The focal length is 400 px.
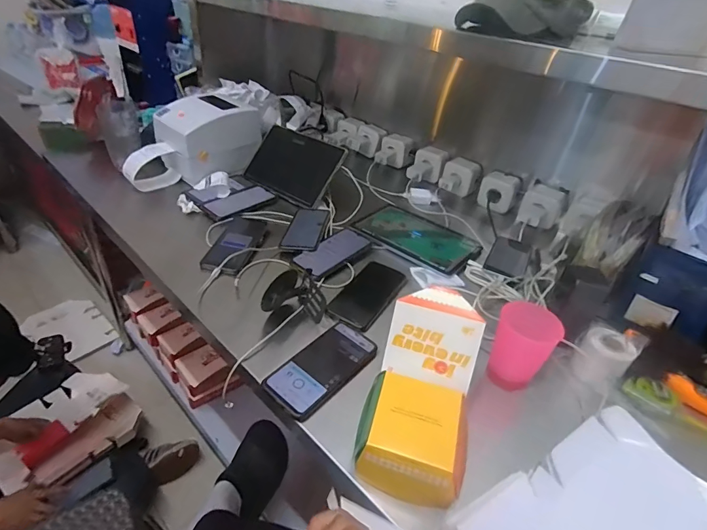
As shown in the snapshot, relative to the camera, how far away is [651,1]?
0.660 metres

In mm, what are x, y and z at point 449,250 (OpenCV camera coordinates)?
(203, -32, 865)

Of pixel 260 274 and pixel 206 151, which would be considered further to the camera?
pixel 206 151

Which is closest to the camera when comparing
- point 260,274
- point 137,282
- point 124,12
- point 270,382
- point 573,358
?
point 270,382

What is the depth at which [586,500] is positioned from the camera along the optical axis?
0.467 metres

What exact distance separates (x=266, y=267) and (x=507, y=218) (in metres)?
0.674

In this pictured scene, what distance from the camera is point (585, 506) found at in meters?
0.462

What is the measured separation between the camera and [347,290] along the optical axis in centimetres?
73.0

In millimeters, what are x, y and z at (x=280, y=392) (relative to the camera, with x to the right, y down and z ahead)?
(-99, 171, 538)

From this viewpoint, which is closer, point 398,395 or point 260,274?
point 398,395

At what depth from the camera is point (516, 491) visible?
45.8cm

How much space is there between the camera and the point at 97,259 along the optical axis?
157.8 cm

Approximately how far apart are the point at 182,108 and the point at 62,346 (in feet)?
2.158

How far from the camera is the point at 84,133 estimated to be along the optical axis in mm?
1147

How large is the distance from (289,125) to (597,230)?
0.907 metres

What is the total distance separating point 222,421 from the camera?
1232 millimetres

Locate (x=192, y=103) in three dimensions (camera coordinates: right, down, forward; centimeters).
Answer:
(-42.1, -42.2, 100.8)

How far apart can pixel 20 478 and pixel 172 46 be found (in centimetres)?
149.4

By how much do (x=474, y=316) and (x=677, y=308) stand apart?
39.4cm

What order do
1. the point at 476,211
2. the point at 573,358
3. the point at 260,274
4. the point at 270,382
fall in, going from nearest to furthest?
the point at 270,382, the point at 573,358, the point at 260,274, the point at 476,211

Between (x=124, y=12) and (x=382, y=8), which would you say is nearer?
(x=382, y=8)

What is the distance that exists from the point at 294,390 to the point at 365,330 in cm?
17.9

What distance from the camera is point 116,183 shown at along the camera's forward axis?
126.5 cm
